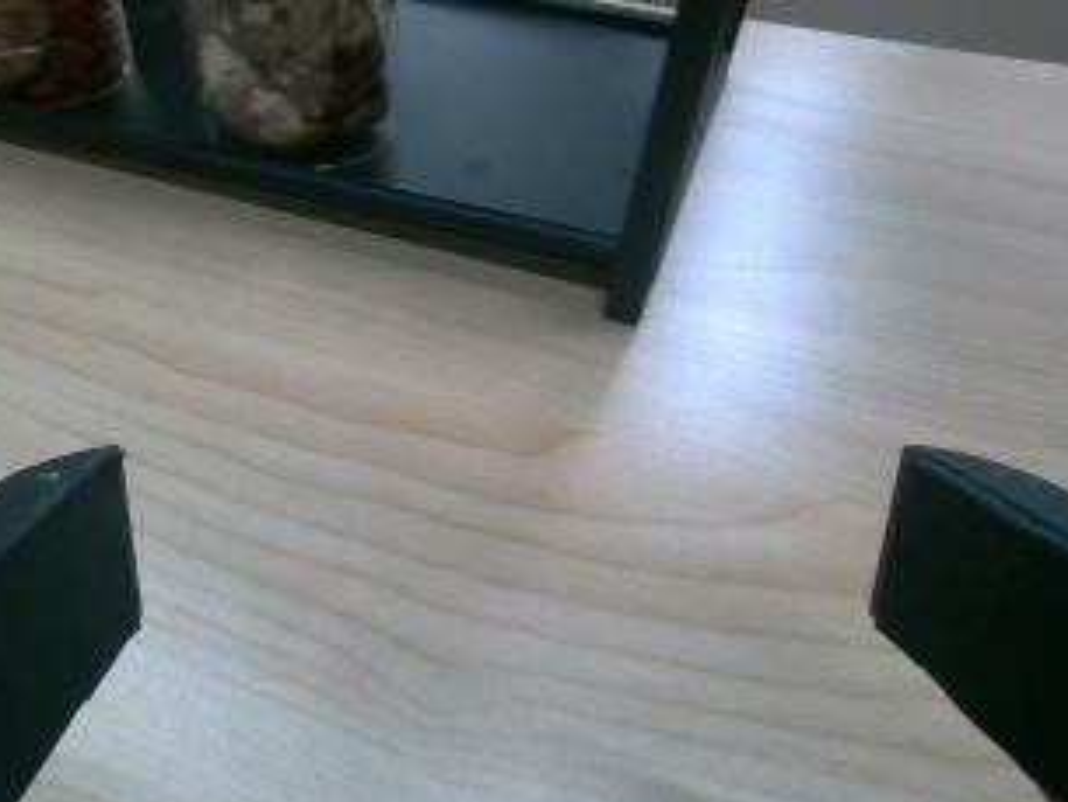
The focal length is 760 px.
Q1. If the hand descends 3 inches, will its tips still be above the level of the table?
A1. no

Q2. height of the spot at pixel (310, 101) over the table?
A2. 1.2 inches

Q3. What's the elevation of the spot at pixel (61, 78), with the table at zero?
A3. 0.7 inches

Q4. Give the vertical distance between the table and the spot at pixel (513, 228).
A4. 0.7 inches

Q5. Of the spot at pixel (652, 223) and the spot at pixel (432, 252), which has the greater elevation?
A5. the spot at pixel (652, 223)

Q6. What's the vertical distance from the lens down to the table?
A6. 4.9 inches

